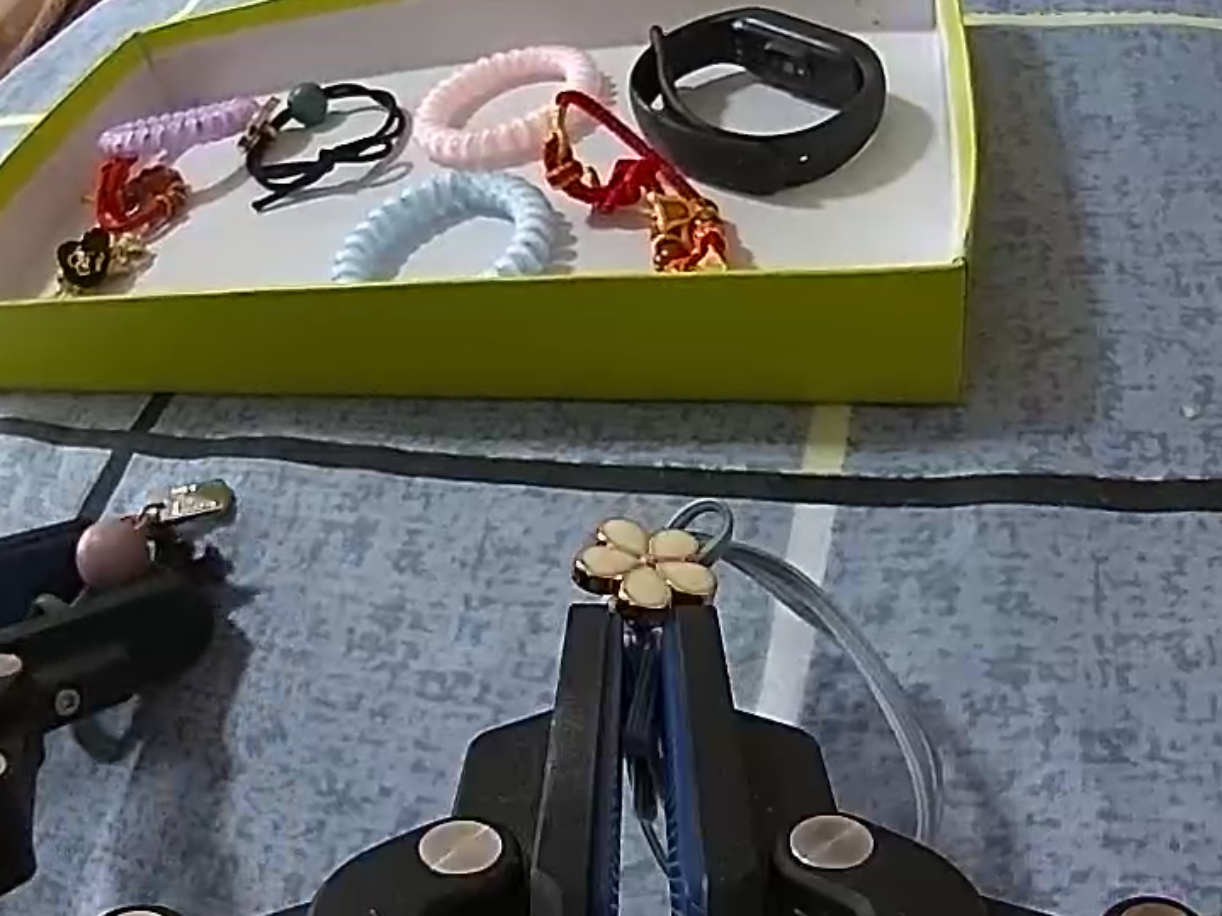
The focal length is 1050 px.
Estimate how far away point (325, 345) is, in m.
0.204
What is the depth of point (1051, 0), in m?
0.277
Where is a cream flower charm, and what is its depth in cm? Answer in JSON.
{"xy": [651, 573], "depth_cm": 12.4}
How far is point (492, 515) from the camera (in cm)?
18.6
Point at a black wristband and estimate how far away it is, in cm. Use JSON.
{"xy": [784, 51], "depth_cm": 25.2}
